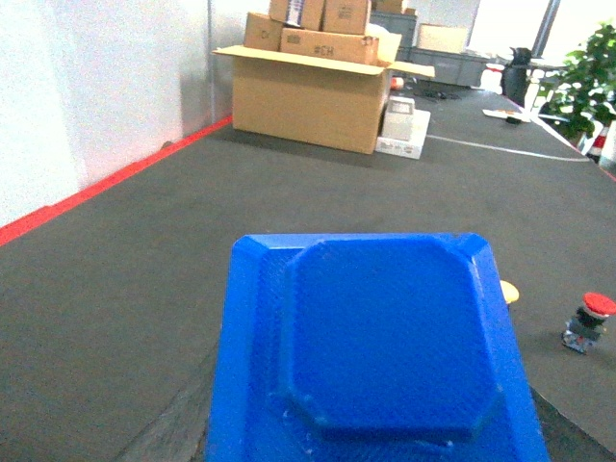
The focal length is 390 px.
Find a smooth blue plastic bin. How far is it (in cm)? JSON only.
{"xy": [375, 347], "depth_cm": 6.3}
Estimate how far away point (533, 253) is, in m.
0.78
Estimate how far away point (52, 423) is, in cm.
37.7
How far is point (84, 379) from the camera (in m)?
0.42
